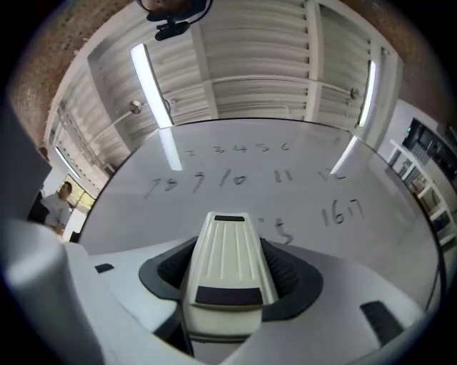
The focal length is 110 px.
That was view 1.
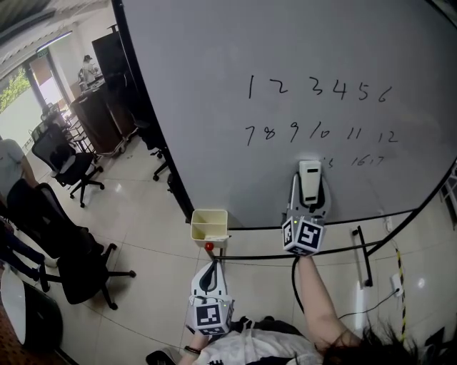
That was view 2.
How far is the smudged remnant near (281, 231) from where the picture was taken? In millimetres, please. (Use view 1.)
111
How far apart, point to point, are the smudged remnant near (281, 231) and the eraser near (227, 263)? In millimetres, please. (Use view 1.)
75
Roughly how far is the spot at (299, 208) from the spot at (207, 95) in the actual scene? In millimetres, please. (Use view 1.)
1601
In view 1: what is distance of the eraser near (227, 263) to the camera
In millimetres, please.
66
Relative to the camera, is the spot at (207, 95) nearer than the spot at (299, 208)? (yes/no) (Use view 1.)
No.
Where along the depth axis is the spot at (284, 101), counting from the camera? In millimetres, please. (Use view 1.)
1299
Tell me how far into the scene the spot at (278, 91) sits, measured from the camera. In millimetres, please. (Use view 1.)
1202
